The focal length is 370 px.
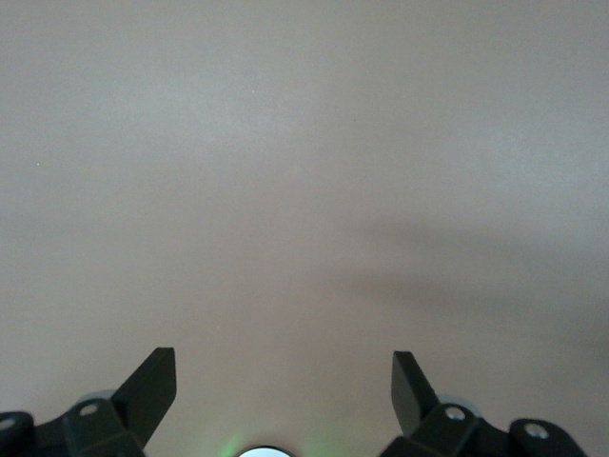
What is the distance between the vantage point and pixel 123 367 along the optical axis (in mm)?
676

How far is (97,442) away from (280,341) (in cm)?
58.5

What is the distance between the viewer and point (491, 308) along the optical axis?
0.632m

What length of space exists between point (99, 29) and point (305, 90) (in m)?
0.341

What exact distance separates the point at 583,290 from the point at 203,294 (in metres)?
0.653

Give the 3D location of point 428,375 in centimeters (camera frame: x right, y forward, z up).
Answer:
(21.7, 65.6, -25.6)

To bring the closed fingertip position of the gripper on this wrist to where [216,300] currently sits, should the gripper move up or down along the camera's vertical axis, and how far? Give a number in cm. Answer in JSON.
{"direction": "down", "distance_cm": 5.7}

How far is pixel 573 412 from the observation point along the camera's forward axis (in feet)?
2.157

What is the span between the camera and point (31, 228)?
0.637 m

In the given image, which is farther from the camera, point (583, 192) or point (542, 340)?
point (542, 340)

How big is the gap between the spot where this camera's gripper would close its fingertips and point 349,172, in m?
0.473

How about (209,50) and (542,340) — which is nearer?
(209,50)

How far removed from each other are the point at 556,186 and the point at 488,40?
10.03 inches

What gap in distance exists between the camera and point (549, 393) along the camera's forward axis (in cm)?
65.3

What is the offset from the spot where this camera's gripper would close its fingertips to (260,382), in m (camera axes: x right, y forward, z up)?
(-0.076, 0.507, -0.211)

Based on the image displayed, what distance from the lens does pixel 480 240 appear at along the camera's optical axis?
24.13 inches

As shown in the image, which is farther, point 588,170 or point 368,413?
point 368,413

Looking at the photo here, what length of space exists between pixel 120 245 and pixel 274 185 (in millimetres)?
290

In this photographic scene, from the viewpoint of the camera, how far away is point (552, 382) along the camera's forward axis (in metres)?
0.650

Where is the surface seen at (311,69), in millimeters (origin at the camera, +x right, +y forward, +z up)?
(7, 577, 257)

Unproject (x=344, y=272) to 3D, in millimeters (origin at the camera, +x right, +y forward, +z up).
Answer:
(64, 631, -68)

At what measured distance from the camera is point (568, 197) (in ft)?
1.955

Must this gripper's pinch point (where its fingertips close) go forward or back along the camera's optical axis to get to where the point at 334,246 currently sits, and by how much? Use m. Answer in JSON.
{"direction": "forward", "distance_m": 0.459}

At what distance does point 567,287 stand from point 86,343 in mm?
857

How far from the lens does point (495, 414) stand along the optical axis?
66.4 cm
